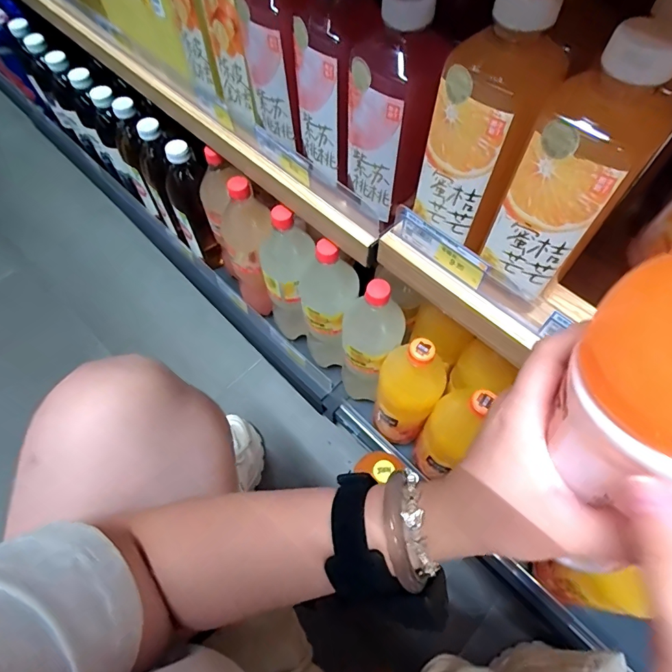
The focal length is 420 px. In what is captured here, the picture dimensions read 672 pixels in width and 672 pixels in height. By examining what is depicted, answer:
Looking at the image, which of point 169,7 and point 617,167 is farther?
point 169,7

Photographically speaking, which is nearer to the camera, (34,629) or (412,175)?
(34,629)

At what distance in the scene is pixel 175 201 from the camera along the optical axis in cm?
77.2

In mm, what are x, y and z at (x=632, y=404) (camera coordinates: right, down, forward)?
(108, 25, 154)

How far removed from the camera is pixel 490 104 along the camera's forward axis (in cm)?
29.2

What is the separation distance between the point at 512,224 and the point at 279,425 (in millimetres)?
624

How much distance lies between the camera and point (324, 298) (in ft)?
2.013

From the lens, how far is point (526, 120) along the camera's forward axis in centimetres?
28.8

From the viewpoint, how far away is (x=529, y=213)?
317mm

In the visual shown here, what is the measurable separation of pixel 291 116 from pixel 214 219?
0.973ft

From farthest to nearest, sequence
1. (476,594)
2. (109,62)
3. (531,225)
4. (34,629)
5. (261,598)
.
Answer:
1. (109,62)
2. (476,594)
3. (531,225)
4. (261,598)
5. (34,629)

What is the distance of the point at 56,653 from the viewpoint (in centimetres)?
18.4

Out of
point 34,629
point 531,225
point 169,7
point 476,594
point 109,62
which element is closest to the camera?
point 34,629

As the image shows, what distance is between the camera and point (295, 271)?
63.4 cm

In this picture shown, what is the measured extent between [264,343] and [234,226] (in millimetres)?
216

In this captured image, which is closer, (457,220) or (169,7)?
(457,220)

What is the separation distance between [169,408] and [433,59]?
1.153ft

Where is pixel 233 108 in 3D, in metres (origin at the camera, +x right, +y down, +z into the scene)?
(-0.132, -0.293, 0.543)

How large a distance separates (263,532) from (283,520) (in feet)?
0.044

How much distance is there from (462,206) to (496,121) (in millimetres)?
79

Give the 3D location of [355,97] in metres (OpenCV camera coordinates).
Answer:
(0.017, -0.210, 0.372)

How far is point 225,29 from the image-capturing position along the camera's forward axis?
0.457 meters

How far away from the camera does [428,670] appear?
0.420m
